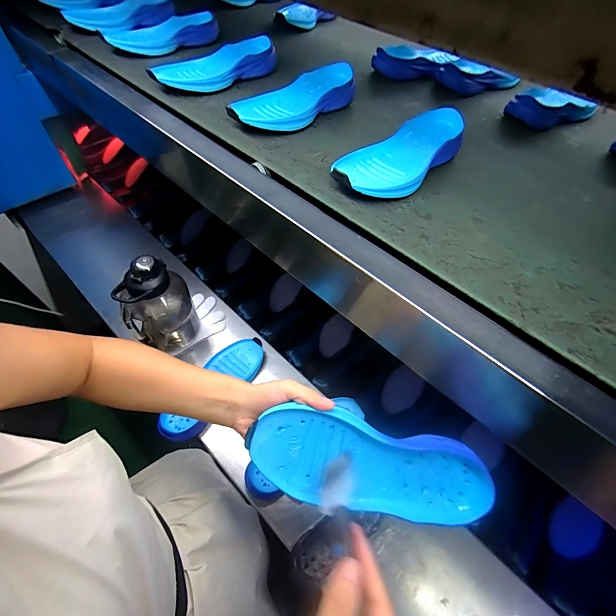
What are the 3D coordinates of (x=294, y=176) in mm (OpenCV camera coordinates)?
(-19, -177, 432)

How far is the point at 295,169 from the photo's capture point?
0.440m

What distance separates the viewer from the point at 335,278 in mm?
765

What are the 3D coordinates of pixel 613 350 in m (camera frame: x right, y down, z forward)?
(0.288, 0.040, 0.301)

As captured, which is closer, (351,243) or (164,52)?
(351,243)

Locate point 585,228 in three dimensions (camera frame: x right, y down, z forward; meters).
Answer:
(0.355, -0.102, 0.407)

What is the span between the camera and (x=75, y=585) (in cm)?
17.8

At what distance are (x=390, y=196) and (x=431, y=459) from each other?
31.2cm

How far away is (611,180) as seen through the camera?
0.476m

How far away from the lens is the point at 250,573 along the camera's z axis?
1.312 feet

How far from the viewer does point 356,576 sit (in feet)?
0.712

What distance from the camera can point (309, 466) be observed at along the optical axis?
32.8 centimetres

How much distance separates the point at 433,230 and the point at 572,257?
6.40 inches

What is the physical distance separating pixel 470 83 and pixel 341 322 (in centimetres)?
54.1

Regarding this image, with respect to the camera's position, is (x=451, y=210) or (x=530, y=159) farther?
(x=530, y=159)

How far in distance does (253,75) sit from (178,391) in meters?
0.557

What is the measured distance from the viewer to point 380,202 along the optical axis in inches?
16.23

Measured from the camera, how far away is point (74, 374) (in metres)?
0.309

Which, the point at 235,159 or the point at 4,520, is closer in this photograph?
the point at 4,520

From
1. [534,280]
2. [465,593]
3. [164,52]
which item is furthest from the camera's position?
[164,52]

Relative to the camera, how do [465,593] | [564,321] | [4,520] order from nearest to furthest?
[4,520]
[564,321]
[465,593]

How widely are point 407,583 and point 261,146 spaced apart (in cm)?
71.2

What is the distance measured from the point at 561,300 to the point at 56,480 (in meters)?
0.457
